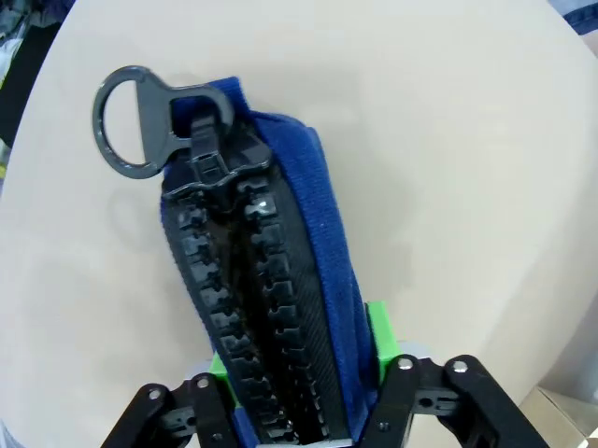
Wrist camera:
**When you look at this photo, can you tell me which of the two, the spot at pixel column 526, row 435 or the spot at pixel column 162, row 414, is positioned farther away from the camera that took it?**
spot at pixel column 162, row 414

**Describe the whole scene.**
A black gripper with bright green pads holds a blue fabric item with a large black zipper over a pale surface. The zipper has a big ring-shaped pull at its upper end. Parts of other items show at the edges, including a cardboard-coloured object at the lower right.

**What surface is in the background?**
A plain off-white surface

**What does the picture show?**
A gripper is holding a blue fabric item with a chunky black zipper and a ring-shaped pull.

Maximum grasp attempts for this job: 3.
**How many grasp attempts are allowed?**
Up to 3 grasp attempts are allowed.

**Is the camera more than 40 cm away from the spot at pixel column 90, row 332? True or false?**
false

